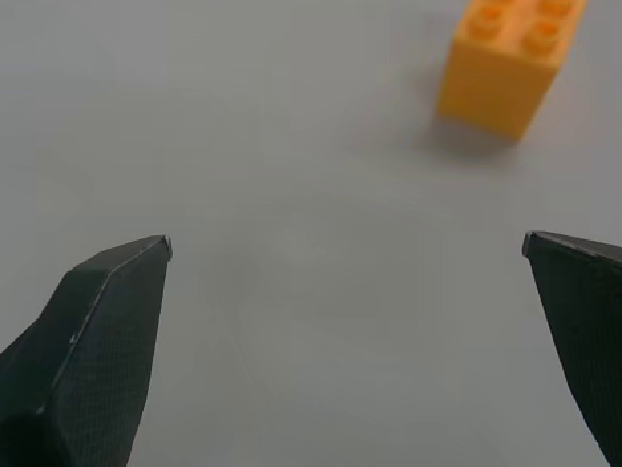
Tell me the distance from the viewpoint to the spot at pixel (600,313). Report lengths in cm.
It's 7.8 cm away.
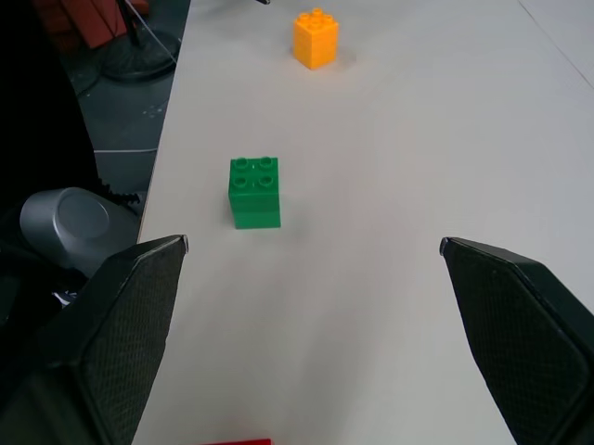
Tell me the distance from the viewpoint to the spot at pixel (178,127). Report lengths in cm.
It's 29.8 cm away.
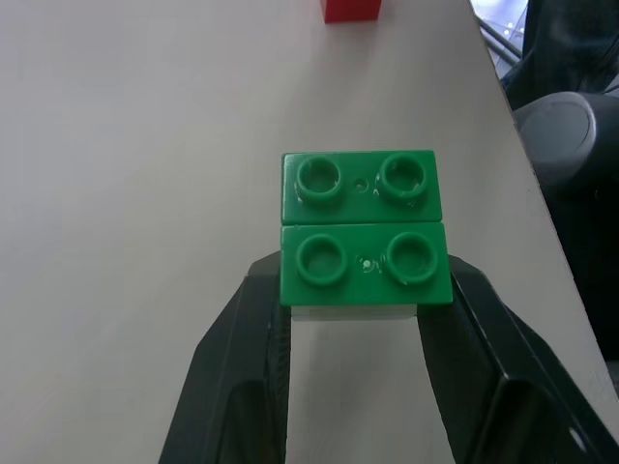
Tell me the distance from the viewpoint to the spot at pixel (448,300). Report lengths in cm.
It's 7.2 cm away.
